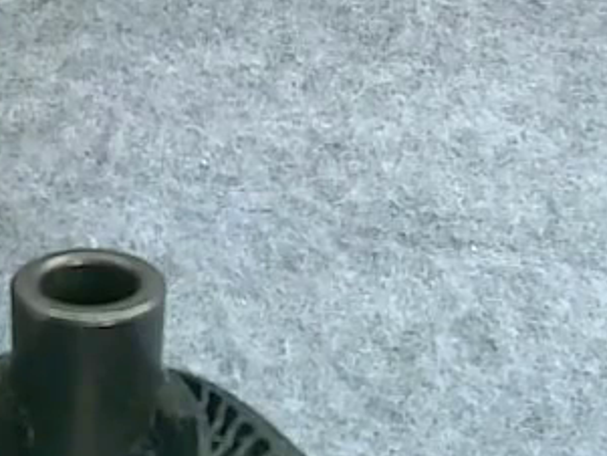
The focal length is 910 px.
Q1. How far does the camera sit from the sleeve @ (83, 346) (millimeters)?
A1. around 100 millimeters

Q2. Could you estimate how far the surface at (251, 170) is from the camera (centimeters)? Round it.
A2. around 21 centimeters

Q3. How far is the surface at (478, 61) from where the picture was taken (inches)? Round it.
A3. around 10 inches

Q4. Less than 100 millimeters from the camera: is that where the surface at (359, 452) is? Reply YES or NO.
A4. NO

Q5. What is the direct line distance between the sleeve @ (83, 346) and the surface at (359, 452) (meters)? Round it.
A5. around 0.10 meters

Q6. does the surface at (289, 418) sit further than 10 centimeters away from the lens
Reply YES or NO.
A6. YES

